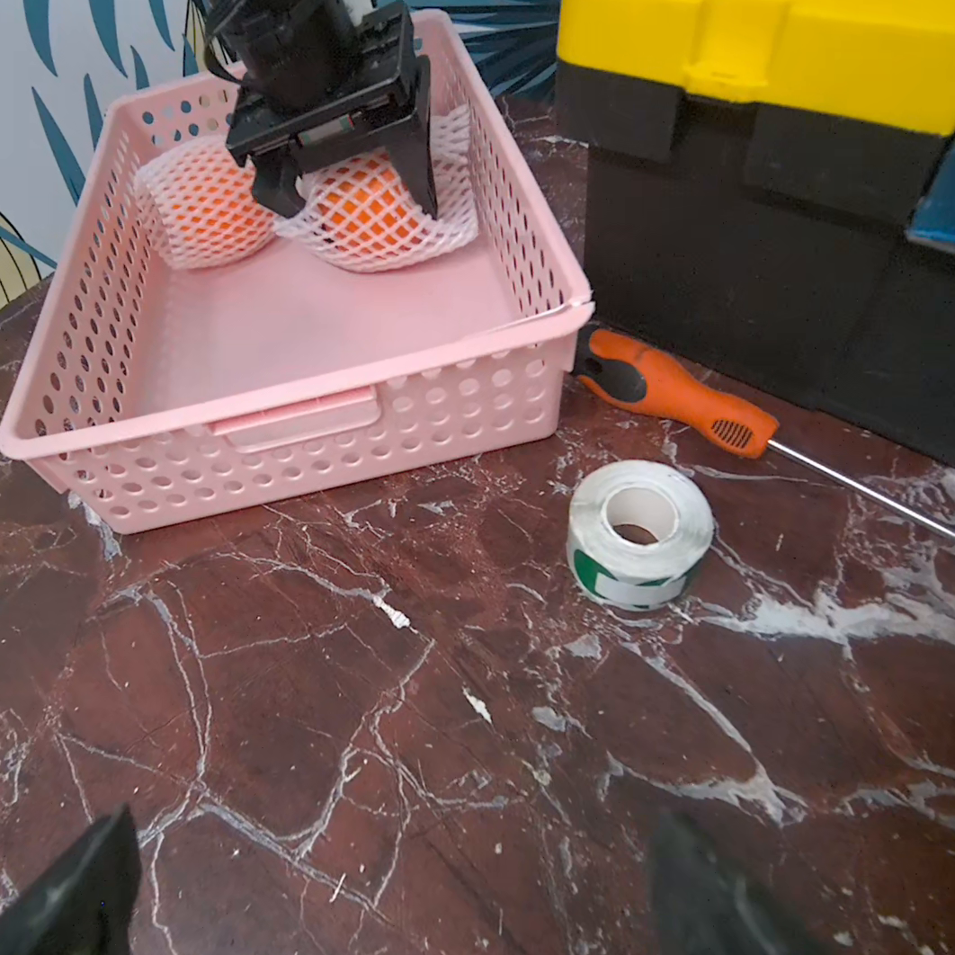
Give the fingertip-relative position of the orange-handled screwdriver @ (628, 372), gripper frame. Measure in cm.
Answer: 11.2 cm right, 0.8 cm up and 22.2 cm forward
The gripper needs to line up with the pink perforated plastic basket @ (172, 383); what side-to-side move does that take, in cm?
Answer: 14.0 cm left
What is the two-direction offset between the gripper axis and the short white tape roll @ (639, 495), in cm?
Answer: 10.3 cm right and 2.5 cm down
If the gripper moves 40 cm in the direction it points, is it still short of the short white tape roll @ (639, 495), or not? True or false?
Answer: false
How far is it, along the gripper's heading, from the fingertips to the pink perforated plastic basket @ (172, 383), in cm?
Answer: 31.2 cm
